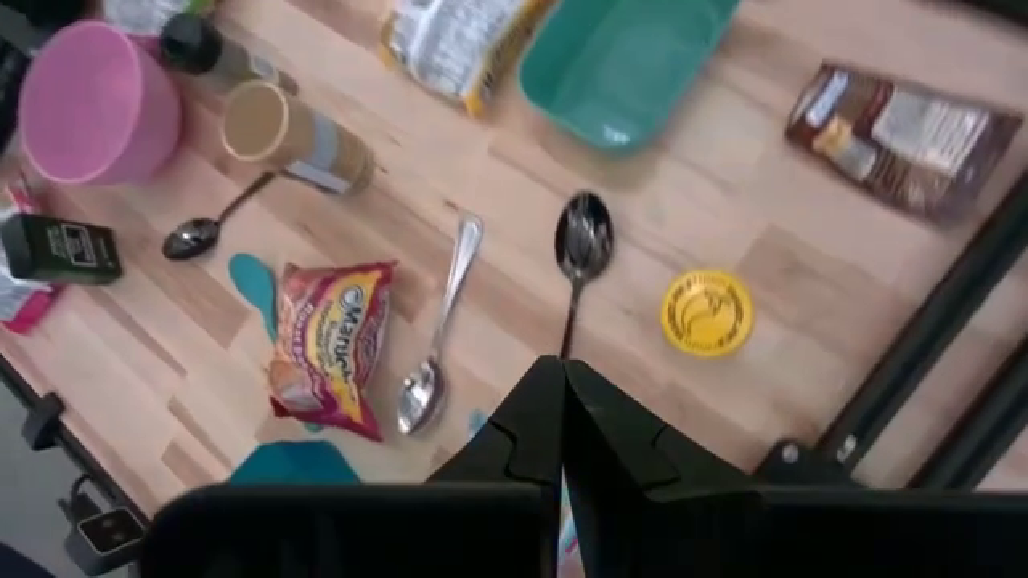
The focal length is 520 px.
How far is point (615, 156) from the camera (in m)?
0.40
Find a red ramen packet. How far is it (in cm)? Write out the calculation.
Position in the image: (328, 341)
Opposite edges: (323, 424), (336, 268)
Apparent size = √((336 − 323)² + (424 − 268)²) = 157 px
Actual size ≈ 12.9 cm
Depth = focal length × actual size ÷ apparent size = 520 × 12.9 ÷ 157 = 42.7 cm
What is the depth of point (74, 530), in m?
0.46
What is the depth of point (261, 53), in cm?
50.7
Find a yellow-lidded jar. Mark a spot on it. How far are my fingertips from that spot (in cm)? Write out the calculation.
Where the fingertips would meet: at (565, 380), depth ≈ 10.9 cm
Yellow-lidded jar: at (705, 310), depth ≈ 27.7 cm
Ahead = object depth − fingertip depth = 27.7 − 10.9 = 16.8 cm
Right of the fingertips ≈ 9.1 cm
Down from the fingertips ≈ -0.9 cm
Distance = √(ahead² + right² + down²) = √(16.8² + 9.1² + (-0.9)²) = 19.1 cm
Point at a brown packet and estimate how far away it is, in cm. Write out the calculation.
Position in the image: (900, 118)
Opposite edges: (883, 201), (914, 83)
Apparent size = √((914 − 883)² + (201 − 83)²) = 122 px
Actual size ≈ 8.0 cm
Depth = focal length × actual size ÷ apparent size = 520 × 8.0 ÷ 122 = 34.1 cm
